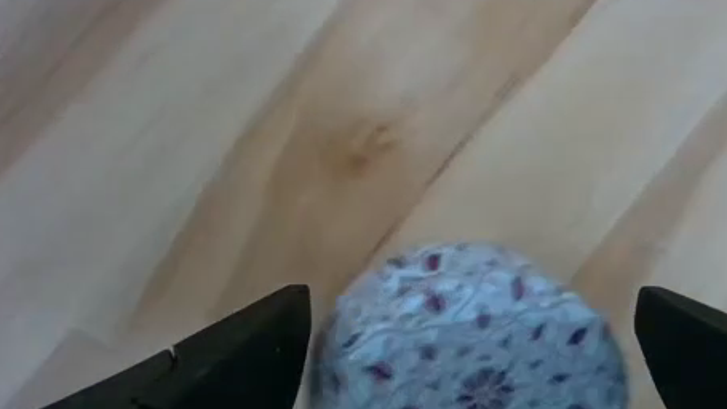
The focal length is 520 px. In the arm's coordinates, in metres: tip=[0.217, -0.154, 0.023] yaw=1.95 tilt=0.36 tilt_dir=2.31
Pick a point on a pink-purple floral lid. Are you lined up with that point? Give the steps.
Pink-purple floral lid: at (468, 387)
Where the gripper would land: (477, 307)
Gap right in the image ≈ -0.009 m
Gap up in the image ≈ -0.007 m
Image right, in the arm's axes = (cos(yaw), sin(yaw)) = (cos(1.95), sin(1.95)) = (-0.370, 0.929)
Image up, in the arm's axes = (-sin(yaw), cos(yaw)) = (-0.929, -0.370)
Move = gap right × image right + gap up × image up = -0.009 × (-0.370, 0.929) + (-0.007) × (-0.929, -0.370) = (0.010, -0.006) m
New position = tip + move = (0.217, -0.154) + (0.010, -0.006) = (0.227, -0.160) m
Distance to move = √(0.010² + (-0.006)²) = 0.012 m
Lined up (within 0.02 m)? 0.012 < 0.02, so yes
